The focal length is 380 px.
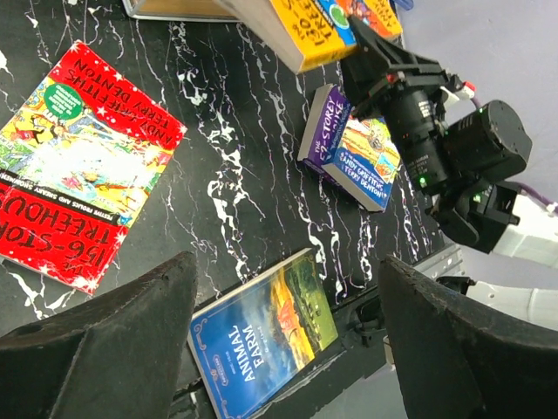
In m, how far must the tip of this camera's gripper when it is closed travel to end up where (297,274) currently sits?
0.372

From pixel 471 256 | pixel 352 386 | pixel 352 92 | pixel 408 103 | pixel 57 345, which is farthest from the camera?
pixel 471 256

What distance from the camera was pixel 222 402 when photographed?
1.398 ft

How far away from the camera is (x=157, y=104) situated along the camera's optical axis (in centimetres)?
42.3

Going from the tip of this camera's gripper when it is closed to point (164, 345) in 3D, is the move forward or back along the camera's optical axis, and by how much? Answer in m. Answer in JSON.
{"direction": "back", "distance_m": 0.037}

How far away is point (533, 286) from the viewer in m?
0.761

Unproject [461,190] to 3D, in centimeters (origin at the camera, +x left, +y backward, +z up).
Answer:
(-19.6, -39.7, 2.0)

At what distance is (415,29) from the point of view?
82.7 cm

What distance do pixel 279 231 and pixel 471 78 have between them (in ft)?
1.824

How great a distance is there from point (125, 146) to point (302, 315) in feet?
1.018

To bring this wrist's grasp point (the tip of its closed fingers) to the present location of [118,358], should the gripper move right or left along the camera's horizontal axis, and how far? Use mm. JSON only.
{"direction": "left", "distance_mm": 38}

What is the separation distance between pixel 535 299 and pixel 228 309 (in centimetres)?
39.7

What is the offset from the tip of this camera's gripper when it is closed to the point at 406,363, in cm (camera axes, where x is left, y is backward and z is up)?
(-3.5, 3.9, -2.7)

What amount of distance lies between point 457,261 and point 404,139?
0.552 m

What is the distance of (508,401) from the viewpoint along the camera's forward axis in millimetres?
59

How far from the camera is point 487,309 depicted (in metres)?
0.087

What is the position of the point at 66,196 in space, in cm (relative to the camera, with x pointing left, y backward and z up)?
(18.5, -33.4, 1.1)

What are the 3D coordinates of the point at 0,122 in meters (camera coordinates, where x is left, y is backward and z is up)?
(0.239, -0.329, 0.075)

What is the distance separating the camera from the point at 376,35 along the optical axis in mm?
417

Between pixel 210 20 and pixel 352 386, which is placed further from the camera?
pixel 352 386

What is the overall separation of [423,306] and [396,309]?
0.083 ft

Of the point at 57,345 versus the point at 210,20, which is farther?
the point at 210,20

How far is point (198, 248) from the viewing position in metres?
0.436

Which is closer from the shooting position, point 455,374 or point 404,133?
point 455,374

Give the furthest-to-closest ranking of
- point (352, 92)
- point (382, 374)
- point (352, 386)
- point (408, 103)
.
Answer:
point (382, 374) → point (352, 386) → point (352, 92) → point (408, 103)

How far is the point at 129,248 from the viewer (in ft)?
1.268

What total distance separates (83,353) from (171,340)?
0.051 m
